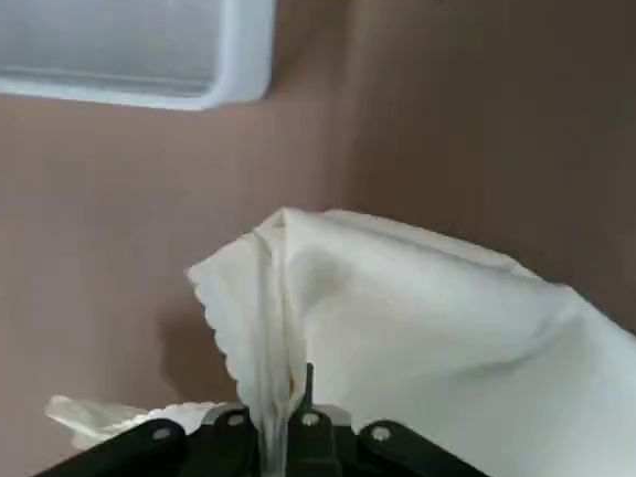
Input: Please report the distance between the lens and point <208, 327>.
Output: 28.6 centimeters
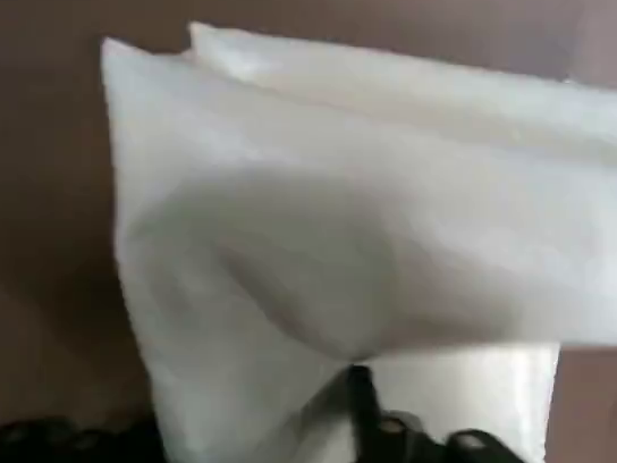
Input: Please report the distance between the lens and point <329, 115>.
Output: 12.4 centimeters
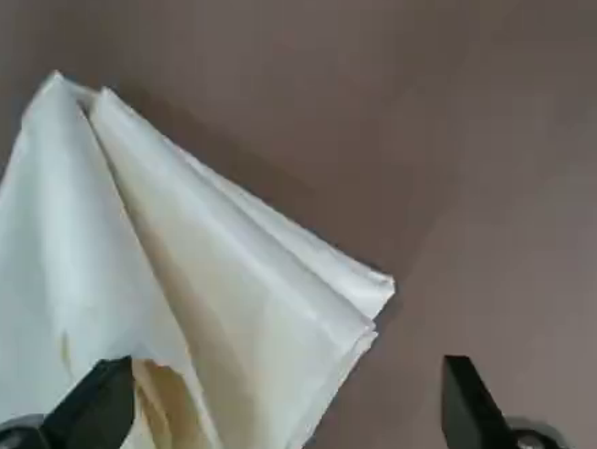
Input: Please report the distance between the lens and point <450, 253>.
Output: 26.8 centimeters
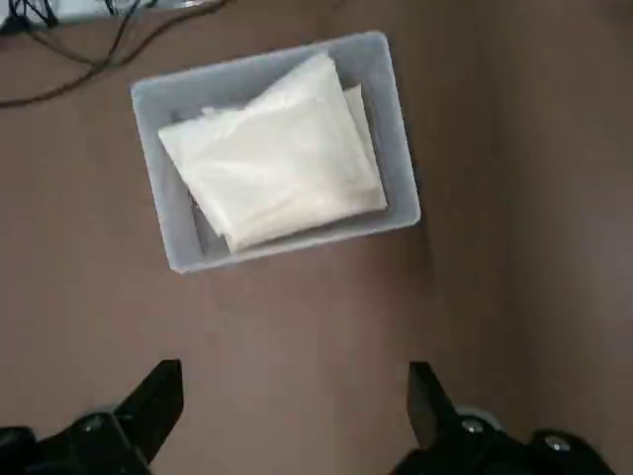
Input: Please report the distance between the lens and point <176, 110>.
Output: 56.9 centimeters
